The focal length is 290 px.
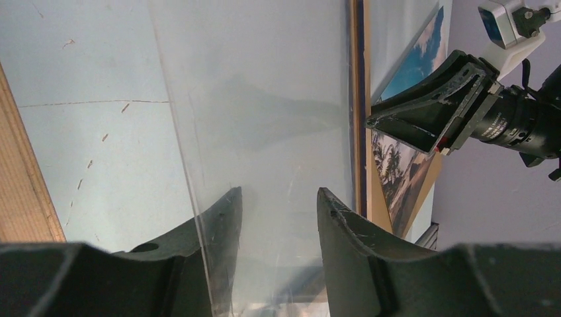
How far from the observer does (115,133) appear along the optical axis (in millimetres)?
153

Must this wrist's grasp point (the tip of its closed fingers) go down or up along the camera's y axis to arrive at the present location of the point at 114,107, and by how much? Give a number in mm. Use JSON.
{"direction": "up", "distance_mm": 47}

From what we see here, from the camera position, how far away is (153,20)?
161mm

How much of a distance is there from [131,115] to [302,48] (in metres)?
0.167

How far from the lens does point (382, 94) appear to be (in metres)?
0.408

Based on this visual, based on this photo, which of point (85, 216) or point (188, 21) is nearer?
point (85, 216)

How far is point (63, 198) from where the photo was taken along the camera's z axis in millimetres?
138

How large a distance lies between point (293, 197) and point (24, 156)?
20.2cm

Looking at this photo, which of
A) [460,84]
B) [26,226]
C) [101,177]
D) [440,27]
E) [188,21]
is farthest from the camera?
[440,27]

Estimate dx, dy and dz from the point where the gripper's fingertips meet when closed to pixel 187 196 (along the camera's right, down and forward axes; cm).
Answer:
(-6.2, 0.6, 4.2)

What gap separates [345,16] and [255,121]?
176mm

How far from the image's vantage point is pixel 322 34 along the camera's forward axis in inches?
11.24

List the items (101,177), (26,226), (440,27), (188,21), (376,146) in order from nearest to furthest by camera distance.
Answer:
(26,226), (101,177), (188,21), (376,146), (440,27)

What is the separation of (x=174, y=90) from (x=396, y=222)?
47.0 cm

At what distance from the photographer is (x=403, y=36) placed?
45.2cm

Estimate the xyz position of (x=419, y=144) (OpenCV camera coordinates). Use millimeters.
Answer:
(159, -17, 330)

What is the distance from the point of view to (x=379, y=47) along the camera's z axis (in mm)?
389

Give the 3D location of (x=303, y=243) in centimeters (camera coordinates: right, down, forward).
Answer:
(2.2, 9.0, 30.1)

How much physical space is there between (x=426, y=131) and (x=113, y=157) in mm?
308

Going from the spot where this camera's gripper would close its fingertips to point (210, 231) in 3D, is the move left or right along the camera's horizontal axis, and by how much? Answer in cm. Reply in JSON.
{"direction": "left", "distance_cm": 2.1}

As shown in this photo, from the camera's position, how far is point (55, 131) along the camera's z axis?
0.133m

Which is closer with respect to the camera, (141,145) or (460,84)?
(141,145)

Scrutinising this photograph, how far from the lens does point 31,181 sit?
0.128 metres

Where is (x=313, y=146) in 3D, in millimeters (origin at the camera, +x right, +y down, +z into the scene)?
(32, -13, 295)

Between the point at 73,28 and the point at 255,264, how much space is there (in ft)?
0.679

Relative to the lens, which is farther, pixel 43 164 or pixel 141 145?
pixel 141 145

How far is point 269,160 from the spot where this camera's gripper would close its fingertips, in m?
0.101
